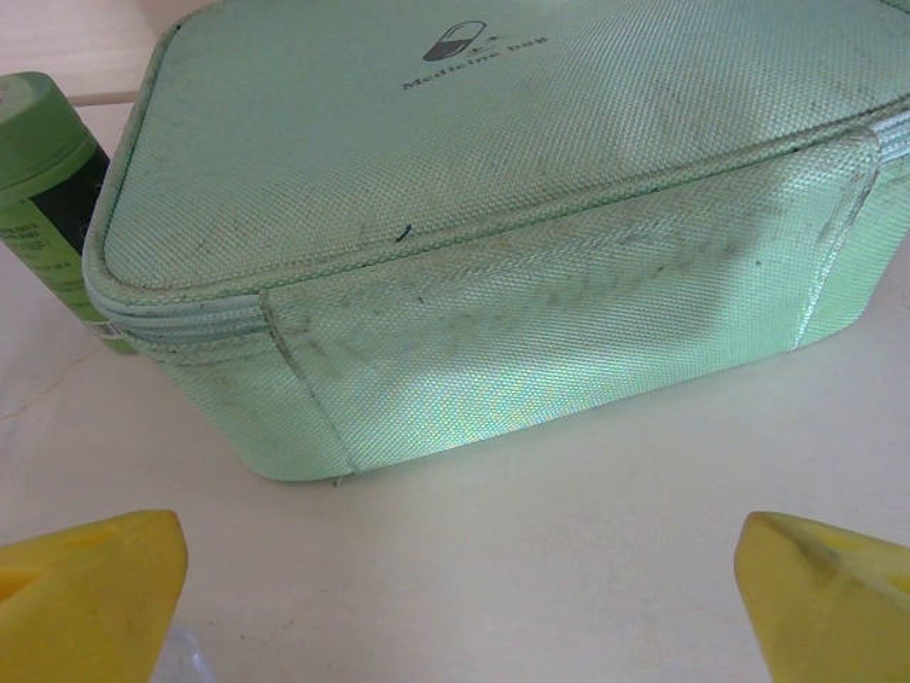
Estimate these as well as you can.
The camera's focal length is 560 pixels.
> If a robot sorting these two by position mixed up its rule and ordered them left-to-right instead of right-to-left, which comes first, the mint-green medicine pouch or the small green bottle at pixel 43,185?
the small green bottle
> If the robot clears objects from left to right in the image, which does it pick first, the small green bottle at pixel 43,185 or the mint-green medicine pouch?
the small green bottle
